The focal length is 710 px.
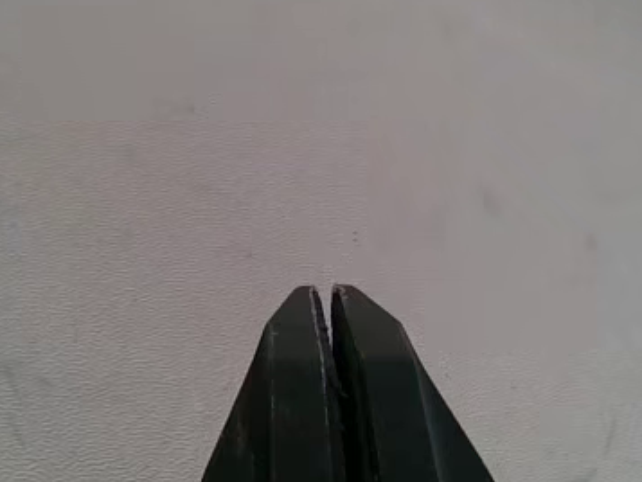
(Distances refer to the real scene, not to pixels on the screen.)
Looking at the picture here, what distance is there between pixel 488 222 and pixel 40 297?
0.125m

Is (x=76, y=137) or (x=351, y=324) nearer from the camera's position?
(x=351, y=324)

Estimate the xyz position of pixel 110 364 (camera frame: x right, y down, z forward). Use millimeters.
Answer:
(-47, 27, 155)

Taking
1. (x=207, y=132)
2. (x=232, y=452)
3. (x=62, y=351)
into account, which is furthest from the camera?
(x=207, y=132)

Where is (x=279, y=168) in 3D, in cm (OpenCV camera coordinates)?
(-1.1, -2.0, 19.4)

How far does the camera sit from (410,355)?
0.275ft

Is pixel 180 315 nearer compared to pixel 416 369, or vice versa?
pixel 416 369

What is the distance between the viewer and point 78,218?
0.166 meters

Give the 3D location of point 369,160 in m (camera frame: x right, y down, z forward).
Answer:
(0.013, -0.023, 0.205)

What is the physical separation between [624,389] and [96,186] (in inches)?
5.92

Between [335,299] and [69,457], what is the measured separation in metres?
0.081

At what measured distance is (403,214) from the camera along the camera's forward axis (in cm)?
20.2

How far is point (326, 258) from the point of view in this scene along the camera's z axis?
0.620 feet

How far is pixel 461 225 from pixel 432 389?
0.130 meters

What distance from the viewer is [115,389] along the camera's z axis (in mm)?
153

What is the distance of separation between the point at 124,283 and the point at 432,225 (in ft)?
0.287

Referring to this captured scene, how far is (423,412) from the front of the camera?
3.04 inches

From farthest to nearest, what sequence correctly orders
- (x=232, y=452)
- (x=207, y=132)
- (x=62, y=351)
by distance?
(x=207, y=132) → (x=62, y=351) → (x=232, y=452)

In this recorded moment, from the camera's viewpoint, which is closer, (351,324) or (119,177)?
(351,324)

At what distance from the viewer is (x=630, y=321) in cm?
21.5

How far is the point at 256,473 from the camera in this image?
7.0cm

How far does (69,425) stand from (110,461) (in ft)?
0.038

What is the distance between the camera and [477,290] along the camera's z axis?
0.201 meters
